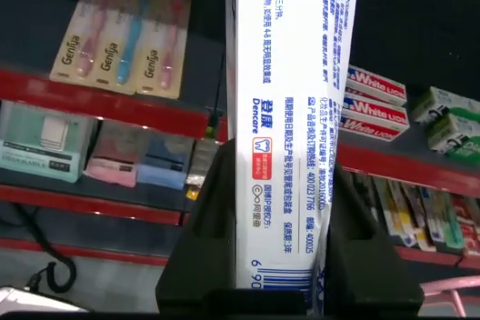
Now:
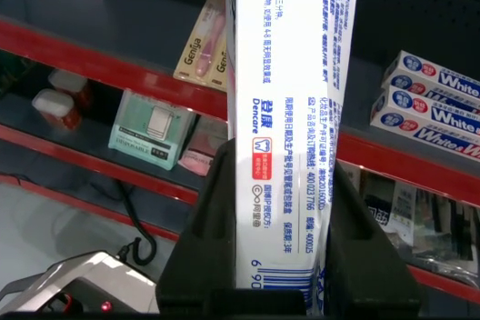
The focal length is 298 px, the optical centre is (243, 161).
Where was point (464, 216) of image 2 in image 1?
[363, 184]
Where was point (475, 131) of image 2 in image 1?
[350, 107]
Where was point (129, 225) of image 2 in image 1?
[35, 251]
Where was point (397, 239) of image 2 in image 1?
hidden
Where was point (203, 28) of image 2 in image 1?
[80, 24]
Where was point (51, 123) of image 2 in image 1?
out of view
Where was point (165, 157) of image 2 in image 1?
[66, 169]
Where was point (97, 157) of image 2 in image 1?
out of view
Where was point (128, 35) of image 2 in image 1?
out of view
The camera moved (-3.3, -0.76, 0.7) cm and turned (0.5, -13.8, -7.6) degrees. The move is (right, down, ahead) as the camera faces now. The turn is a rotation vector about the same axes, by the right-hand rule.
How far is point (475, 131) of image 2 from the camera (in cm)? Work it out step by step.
In image 1: (350, 107)
Lens distortion: too large to triangulate
Estimated depth ≈ 35.1 cm
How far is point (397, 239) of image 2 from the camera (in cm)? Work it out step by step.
In image 1: hidden, so can't triangulate
Estimated depth ≈ 68.6 cm
